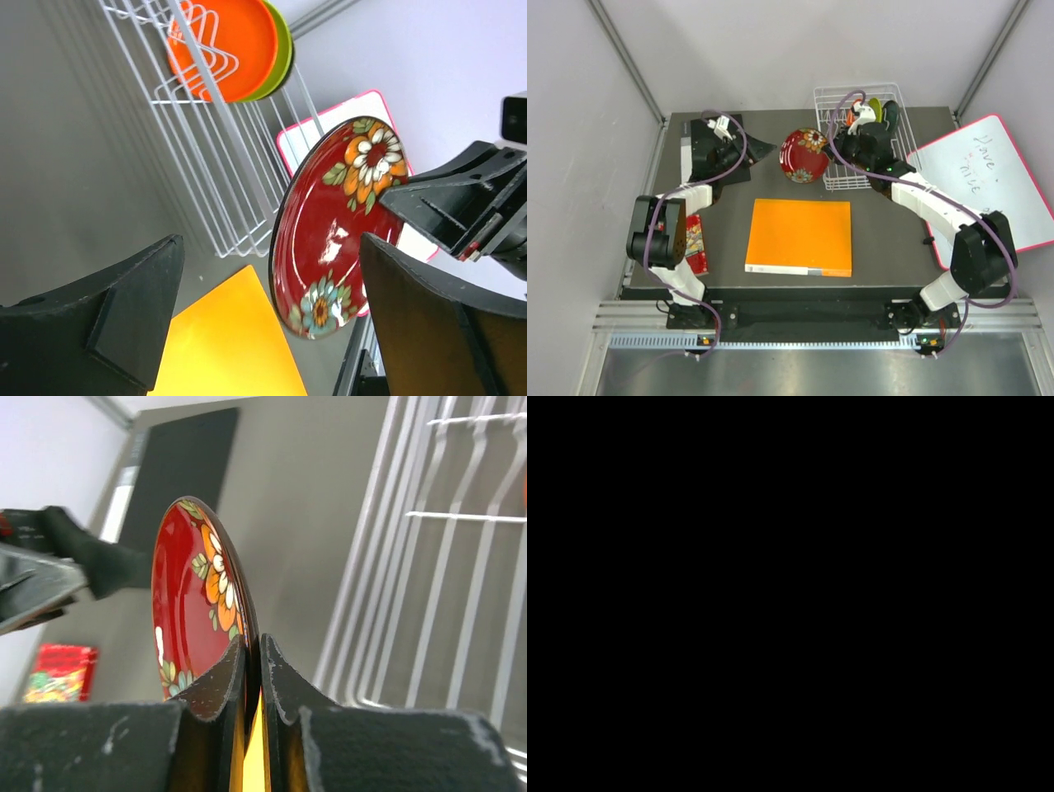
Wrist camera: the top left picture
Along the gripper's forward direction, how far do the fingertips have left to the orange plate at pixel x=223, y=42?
about 35.6 centimeters

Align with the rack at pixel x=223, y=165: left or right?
left

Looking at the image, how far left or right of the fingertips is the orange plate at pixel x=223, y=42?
6.4 centimeters to the left

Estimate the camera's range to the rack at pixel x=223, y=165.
about 47.8 centimeters

